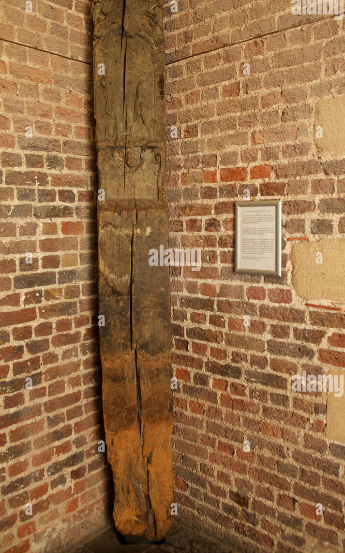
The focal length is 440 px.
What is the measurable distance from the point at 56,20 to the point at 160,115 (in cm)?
76

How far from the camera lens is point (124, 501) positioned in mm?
2600

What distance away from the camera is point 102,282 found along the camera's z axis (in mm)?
2527

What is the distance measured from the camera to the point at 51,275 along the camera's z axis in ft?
8.18

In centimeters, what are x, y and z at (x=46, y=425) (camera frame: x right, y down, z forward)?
(-71, 84, 249)

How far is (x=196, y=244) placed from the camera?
8.70 ft

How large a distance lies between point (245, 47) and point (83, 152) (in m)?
1.06

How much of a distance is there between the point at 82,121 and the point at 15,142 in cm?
48

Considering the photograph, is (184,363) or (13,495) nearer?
(13,495)

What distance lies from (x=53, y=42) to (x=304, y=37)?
133 centimetres

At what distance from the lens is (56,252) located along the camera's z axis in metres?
2.51

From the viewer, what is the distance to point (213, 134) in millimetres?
2536

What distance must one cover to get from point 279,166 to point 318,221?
36 centimetres

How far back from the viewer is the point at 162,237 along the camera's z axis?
2544 millimetres

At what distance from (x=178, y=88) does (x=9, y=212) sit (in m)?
1.24

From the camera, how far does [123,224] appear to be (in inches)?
98.8

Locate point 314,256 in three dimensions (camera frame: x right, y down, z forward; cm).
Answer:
(69, -10, 217)

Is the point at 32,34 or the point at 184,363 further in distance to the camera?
the point at 184,363

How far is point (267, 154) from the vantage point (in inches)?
91.1

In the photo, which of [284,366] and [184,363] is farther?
[184,363]

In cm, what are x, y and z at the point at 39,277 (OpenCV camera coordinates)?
(-73, 0, 243)
